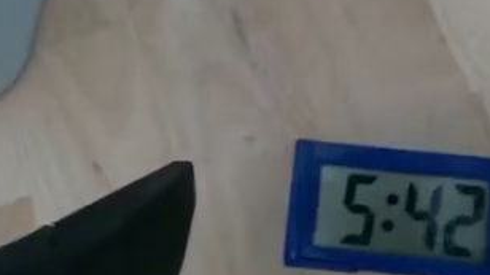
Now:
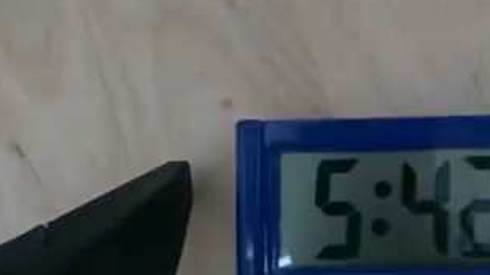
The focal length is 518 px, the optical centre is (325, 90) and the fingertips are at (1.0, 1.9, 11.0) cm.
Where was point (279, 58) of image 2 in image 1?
[288, 105]
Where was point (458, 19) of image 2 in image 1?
[419, 77]
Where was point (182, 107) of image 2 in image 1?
[216, 141]
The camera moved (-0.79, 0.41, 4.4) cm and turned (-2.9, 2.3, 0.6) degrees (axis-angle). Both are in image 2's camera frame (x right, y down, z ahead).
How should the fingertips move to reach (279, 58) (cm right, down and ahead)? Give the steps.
In image 1: (288, 105)
Lens distortion: small
Without the rotation = (288, 105) rotated by (2.9, -2.3, -0.6) degrees = (267, 79)
Shift in y = 79 − 58 = 21 px
Pixels from centre = 79 − 90 = -11 px
Depth = (focal length × move down − pixels from centre × move ahead) / shift = (518 × 0.41 − (-11) × 4.4) / 21 = (212.38 − (-48.4)) / 21 = 260.78 / 21 = 12.4 cm
Right of the camera = (x − centre x) × depth / focal length = (279 − 325) × 12.4 / 518 = -1.1 cm
Down from the camera = (y − centre y) × depth / focal length = (58 − 90) × 12.4 / 518 = -0.8 cm
From the fingertips = (right, down, depth) − fingertips = (-1.1, -0.8, 12.4) − (1.0, 1.9, 11.0) = (-2.1, -2.7, 1.4) cm
If I closed now, would that point be between the fingertips? no
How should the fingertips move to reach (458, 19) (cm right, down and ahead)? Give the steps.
In image 1: (419, 77)
Lens distortion: small
Without the rotation = (419, 77) rotated by (2.9, -2.3, -0.6) degrees = (398, 50)
Shift in x = 398 − 458 = -60 px
Pixels from centre = 398 − 325 = 73 px
Depth = (focal length × move right − pixels from centre × move ahead) / shift = (518 × (-0.79) − 73 × 4.4) / (-60) = (-409.22 − 321.2) / (-60) = -730.42 / (-60) = 12.2 cm
Right of the camera = (x − centre x) × depth / focal length = (458 − 325) × 12.2 / 518 = 3.1 cm
Down from the camera = (y − centre y) × depth / focal length = (19 − 90) × 12.2 / 518 = -1.7 cm
From the fingertips = (right, down, depth) − fingertips = (3.1, -1.7, 12.2) − (1.0, 1.9, 11.0) = (2.1, -3.6, 1.2) cm
If I closed now, would that point be between the fingertips? no
